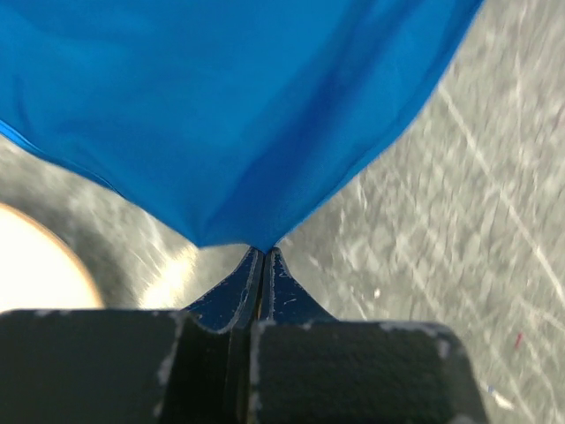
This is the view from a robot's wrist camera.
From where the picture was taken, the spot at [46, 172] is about 0.235 metres away.
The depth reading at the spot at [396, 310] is 0.269 metres.
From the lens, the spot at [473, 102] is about 0.293 metres away.
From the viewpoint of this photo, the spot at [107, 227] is 0.239 metres away.
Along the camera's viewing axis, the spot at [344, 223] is 0.267 metres out.
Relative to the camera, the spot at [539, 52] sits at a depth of 0.308 metres.
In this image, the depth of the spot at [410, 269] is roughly 0.273 metres.
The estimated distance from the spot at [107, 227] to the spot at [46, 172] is 0.056 metres.
